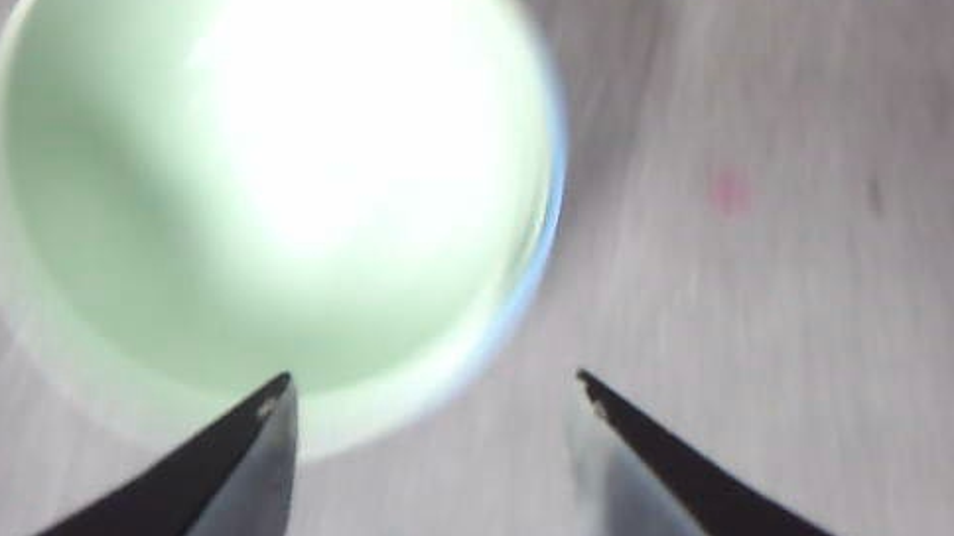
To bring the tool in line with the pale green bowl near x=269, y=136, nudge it left.
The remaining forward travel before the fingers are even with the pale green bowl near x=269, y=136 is 145 mm.
